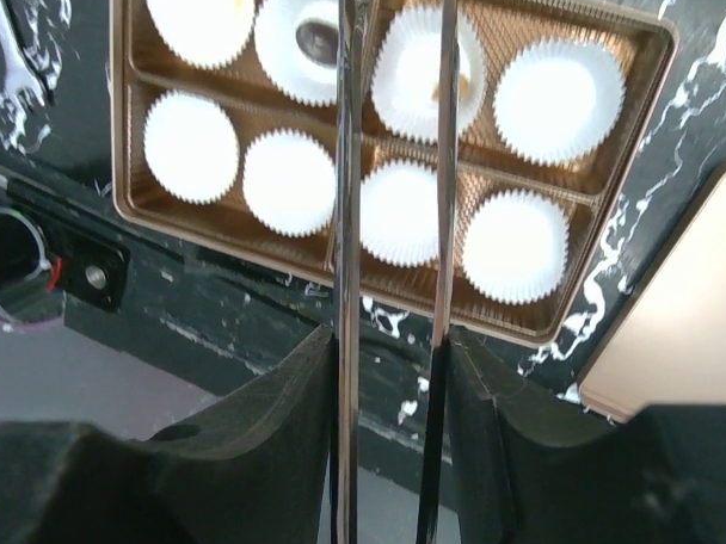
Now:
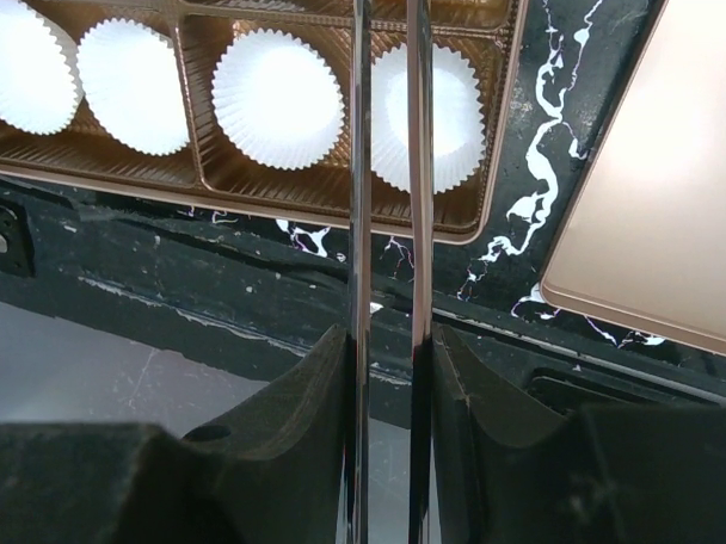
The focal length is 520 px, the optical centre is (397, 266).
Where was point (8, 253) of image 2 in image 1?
[104, 289]
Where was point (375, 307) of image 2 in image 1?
[428, 385]
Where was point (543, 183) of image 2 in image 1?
[593, 306]
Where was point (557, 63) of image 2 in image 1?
[620, 221]
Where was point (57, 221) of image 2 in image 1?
[158, 268]
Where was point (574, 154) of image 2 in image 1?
[622, 289]
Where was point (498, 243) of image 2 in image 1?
[548, 348]
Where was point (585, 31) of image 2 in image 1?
[645, 203]
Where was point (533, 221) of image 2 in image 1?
[579, 334]
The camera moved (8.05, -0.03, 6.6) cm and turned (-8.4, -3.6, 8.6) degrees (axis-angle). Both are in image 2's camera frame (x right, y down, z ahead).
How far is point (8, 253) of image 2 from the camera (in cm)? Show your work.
In image 1: (104, 289)
Lens distortion: small
Without the rotation = (104, 289) rotated by (8.4, 3.6, -8.6) degrees = (147, 253)
Shift in x = 147 - 8 = 139 px
Pixels from centre = 147 - 397 = -250 px
Depth = (focal length · move right - pixels from centre · move ahead) / shift = (520 · 8.05 - (-250) · 6.6) / 139 = (4186 - (-1650)) / 139 = 5836 / 139 = 42.0 cm
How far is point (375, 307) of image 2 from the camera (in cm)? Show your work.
In image 1: (428, 385)
Lens distortion: small
Without the rotation = (428, 385) rotated by (8.4, 3.6, -8.6) degrees = (471, 299)
Shift in x = 471 - 375 = 96 px
Pixels from centre = 471 - 397 = 74 px
Depth = (focal length · move right - pixels from centre · move ahead) / shift = (520 · 8.05 - 74 · 6.6) / 96 = (4186 - 488.4) / 96 = 3697.6 / 96 = 38.5 cm
